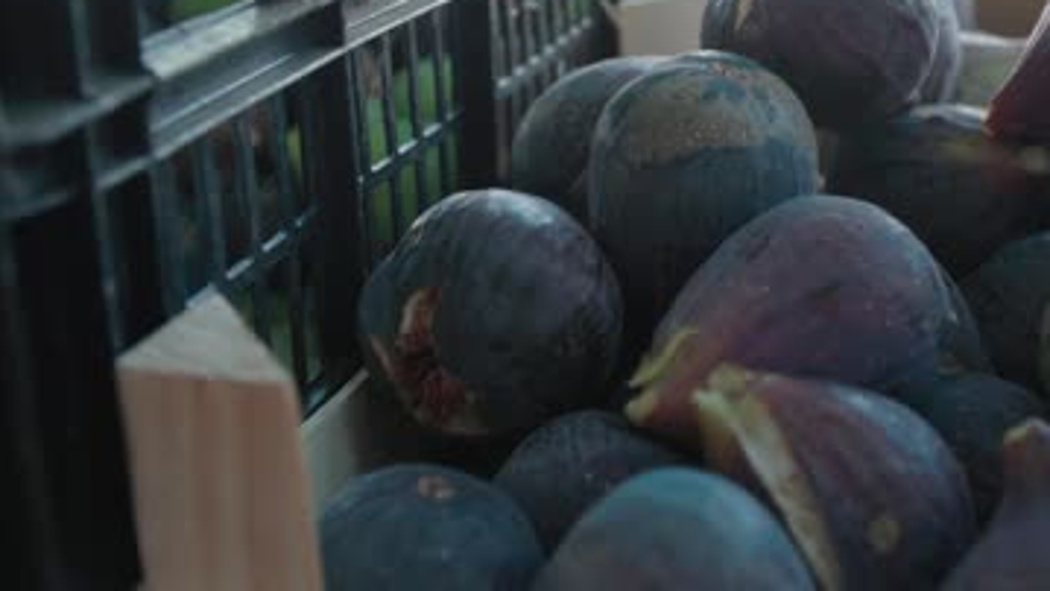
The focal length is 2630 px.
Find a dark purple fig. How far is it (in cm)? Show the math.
Location: (805, 311)
Edges: (639, 367), (946, 276)
Span in the image = sqrt((946 - 639)**2 + (367 - 276)**2) = 320 px
Actual span ~ 6.2 cm
Depth = focal length * actual span / span in the image = 2630 * 6.2 / 320 = 51.0 cm
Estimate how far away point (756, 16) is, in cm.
58.7
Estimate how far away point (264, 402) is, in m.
0.47
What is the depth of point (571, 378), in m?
0.55
